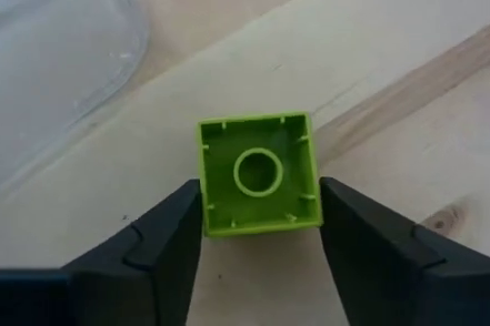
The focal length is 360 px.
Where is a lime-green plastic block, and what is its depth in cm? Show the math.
Location: (258, 173)
Edge pixels: (253, 116), (264, 232)
Span in pixels = √((264 - 253)² + (232 - 116)²) = 117 px
Actual span ≈ 3.1 cm
Depth = focal length · actual span / span in pixels = 360 · 3.1 / 117 = 9.5 cm
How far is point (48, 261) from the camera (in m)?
0.115
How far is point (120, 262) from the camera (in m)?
0.059
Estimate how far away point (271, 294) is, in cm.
11.4
